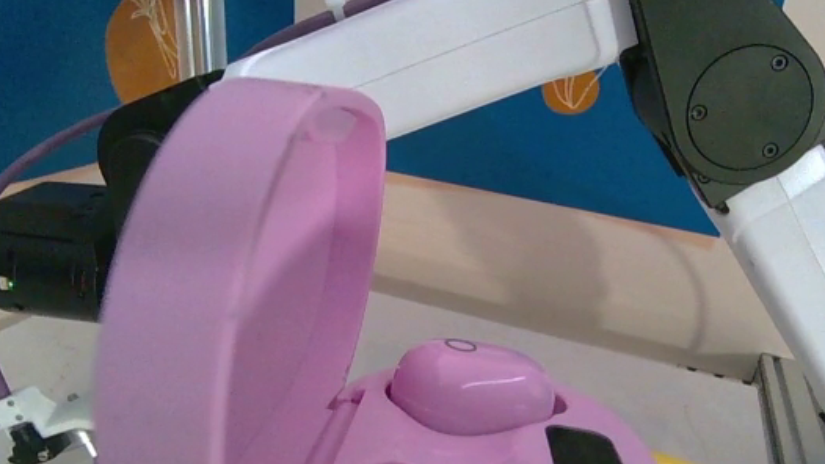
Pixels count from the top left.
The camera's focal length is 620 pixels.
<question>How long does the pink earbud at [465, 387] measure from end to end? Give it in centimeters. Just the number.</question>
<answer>2.1</answer>
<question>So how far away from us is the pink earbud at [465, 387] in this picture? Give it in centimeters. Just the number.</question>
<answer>7.5</answer>
